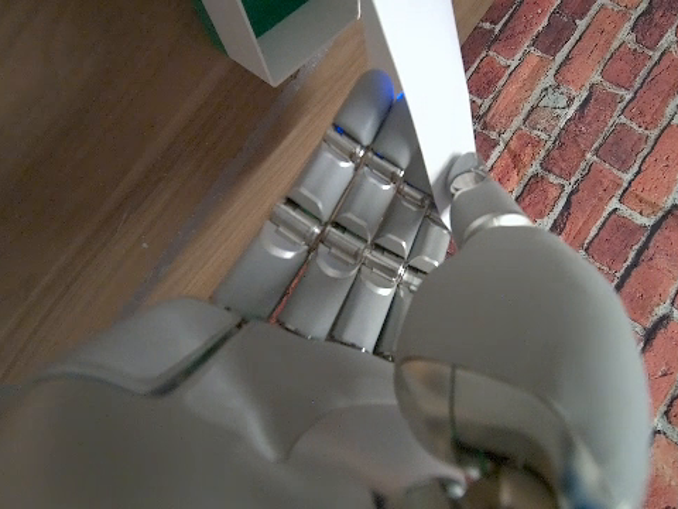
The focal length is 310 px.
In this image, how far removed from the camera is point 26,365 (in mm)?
362

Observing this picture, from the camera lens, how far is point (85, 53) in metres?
0.27

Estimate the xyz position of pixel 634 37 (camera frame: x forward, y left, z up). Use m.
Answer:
(0.520, -0.554, 0.377)

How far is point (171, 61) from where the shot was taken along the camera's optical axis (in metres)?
0.30

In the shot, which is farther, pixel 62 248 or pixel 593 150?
pixel 593 150

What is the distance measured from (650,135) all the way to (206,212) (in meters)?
0.71

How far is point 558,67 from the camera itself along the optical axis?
1.799 feet

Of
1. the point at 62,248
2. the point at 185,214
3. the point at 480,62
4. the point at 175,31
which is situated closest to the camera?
the point at 175,31

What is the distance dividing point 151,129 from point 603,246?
619mm

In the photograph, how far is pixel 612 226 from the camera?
1.482 feet

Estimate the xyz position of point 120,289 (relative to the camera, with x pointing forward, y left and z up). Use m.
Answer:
(0.391, 0.236, -0.037)

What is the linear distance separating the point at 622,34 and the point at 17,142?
86.2 cm

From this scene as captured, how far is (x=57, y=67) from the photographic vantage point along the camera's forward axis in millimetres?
261

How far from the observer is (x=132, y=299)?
0.41m

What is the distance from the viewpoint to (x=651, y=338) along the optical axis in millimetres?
400

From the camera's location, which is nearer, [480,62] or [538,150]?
[538,150]

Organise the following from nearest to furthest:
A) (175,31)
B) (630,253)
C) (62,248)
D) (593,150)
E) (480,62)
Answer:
(175,31) → (62,248) → (630,253) → (593,150) → (480,62)

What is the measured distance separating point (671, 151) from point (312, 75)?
0.58 meters

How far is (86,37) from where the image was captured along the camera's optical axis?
0.26m

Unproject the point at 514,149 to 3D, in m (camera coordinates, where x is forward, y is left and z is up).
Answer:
(0.542, -0.326, 0.180)

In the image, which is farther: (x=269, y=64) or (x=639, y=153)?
(x=639, y=153)

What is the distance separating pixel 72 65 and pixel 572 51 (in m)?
0.73

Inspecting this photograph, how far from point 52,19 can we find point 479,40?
0.66 metres
